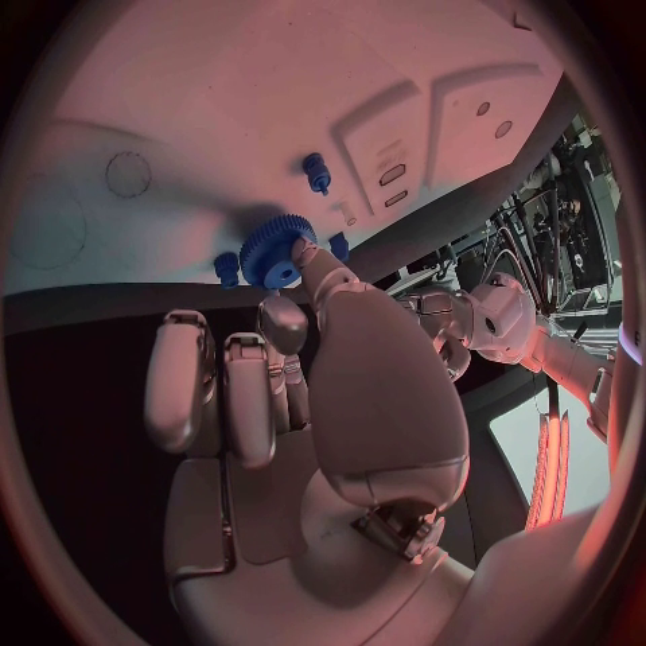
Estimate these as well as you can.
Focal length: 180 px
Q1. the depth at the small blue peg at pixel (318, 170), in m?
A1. 0.091

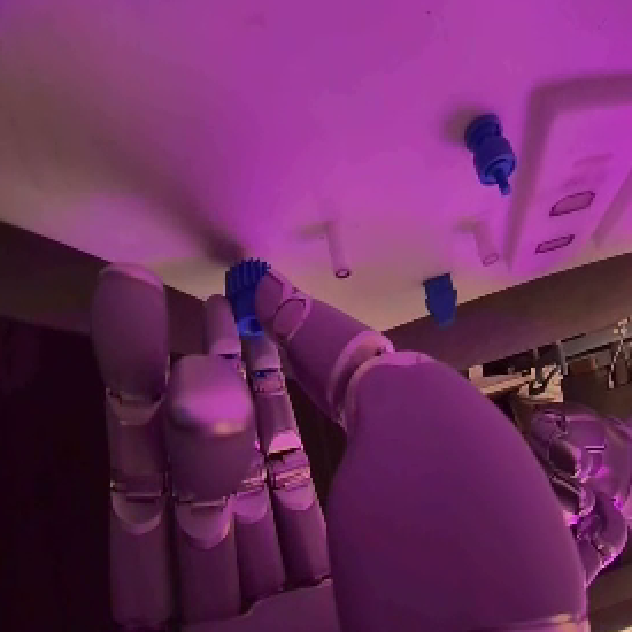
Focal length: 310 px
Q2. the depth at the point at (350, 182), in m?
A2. 0.112

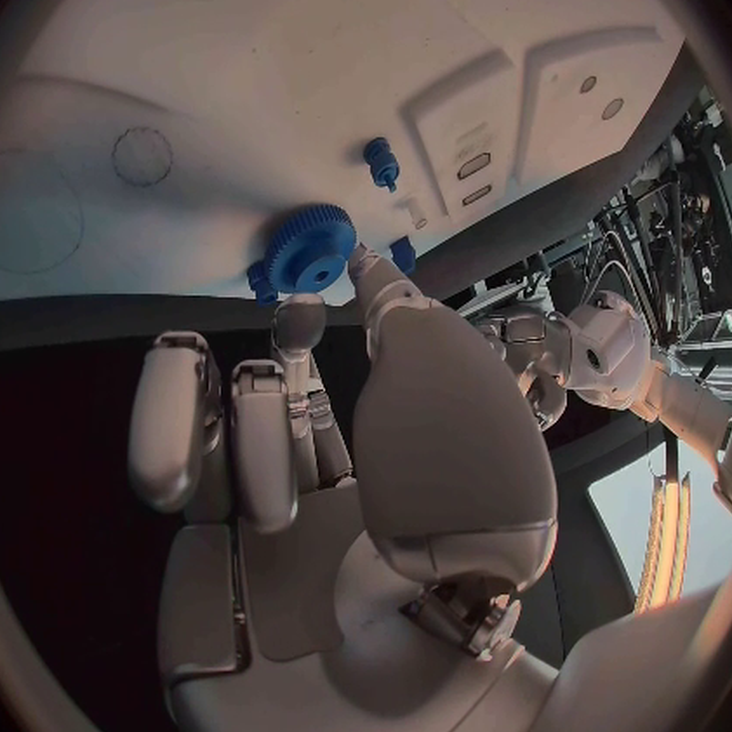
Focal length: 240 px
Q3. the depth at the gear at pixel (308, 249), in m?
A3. 0.125

